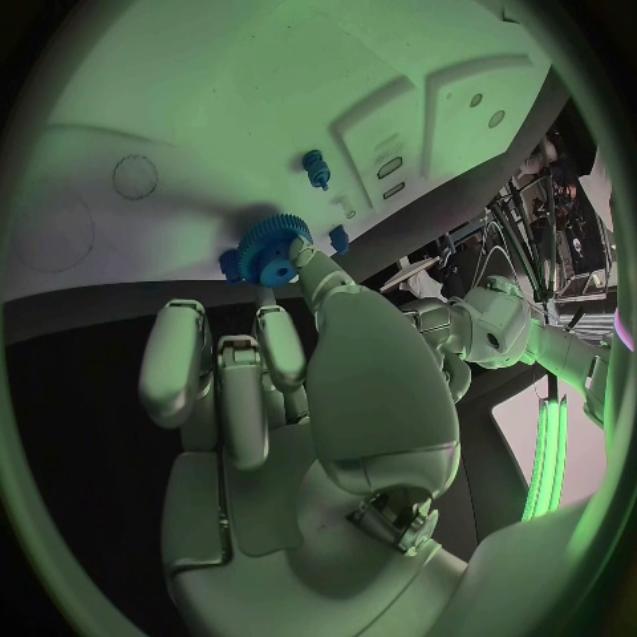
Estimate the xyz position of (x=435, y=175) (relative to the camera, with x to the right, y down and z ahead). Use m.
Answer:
(0.135, -0.127, 0.147)

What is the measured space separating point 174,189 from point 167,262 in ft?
0.211

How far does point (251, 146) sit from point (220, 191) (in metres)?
0.030

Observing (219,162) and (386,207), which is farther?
(386,207)

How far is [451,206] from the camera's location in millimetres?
264

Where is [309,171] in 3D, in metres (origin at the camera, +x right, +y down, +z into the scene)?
(-0.002, -0.072, 0.096)

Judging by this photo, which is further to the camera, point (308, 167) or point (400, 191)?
point (400, 191)

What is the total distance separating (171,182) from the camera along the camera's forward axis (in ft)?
0.210

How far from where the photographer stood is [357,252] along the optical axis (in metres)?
0.325

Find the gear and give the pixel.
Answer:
[275,247]

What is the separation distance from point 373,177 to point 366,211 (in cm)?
6.7

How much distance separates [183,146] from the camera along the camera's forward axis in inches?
2.10

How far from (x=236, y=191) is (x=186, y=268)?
8.1 centimetres

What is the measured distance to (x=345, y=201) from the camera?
147 mm

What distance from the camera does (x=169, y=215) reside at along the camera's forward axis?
80mm

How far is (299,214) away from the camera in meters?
0.148

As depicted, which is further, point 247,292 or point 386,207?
point 247,292

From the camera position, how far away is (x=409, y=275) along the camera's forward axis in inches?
54.88
